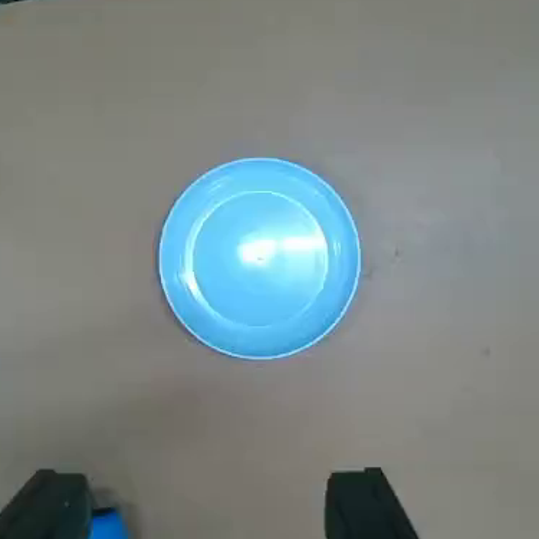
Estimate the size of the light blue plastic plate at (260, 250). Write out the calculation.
True size ≈ 19.7 cm
Opposite edges: (260, 158), (260, 358)
Size in pixels = 358 - 158 = 200 px
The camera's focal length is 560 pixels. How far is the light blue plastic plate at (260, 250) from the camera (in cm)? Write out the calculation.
Depth = focal length × true size / size in pixels = 560 × 19.7 / 200 = 55.2 cm
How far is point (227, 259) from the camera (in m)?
0.57
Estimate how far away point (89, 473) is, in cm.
58.6
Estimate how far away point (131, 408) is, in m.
0.58
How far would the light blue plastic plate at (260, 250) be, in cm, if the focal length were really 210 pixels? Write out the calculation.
Depth = focal length × true size / size in pixels = 210 × 19.7 / 200 = 20.7 cm
